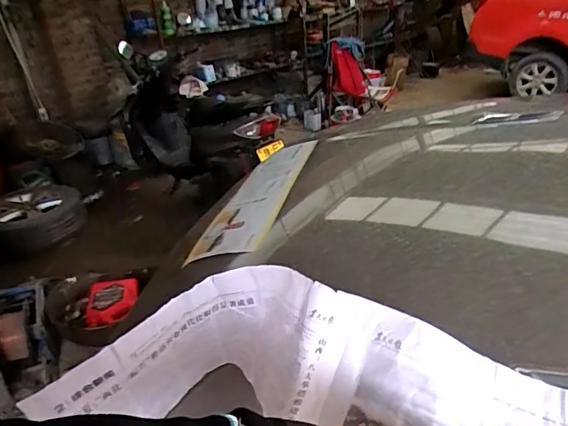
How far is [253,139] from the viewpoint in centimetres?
249.4

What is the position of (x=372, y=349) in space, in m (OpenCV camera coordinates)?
(0.092, 0.143, 0.465)

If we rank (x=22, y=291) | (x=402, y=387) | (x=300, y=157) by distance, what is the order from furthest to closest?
(x=22, y=291) > (x=300, y=157) > (x=402, y=387)

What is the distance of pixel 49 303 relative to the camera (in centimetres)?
207.1

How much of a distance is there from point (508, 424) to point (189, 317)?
1.124 feet

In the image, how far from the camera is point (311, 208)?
5.844 ft

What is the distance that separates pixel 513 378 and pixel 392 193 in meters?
1.74

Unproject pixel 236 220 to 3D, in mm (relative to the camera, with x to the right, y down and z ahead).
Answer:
(-101, 16, 967)

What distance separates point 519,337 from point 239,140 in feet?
7.04

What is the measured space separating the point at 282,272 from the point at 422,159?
5.536ft

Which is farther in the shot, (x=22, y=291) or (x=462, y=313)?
(x=22, y=291)

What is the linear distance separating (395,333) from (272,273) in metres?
0.14

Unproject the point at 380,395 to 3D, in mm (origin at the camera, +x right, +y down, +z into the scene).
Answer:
(97, 183, 447)

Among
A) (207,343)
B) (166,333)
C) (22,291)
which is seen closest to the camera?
(166,333)

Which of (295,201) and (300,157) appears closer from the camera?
(300,157)

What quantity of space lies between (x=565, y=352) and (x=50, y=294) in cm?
216.2

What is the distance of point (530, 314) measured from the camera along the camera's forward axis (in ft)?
1.85

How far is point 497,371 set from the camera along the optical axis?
1.486 feet

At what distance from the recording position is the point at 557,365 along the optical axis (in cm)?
49.7

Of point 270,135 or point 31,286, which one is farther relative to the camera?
point 270,135

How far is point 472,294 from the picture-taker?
24.17 inches

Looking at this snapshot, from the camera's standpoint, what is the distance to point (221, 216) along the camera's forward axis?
3.344 feet

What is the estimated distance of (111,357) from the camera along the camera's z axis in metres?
0.44
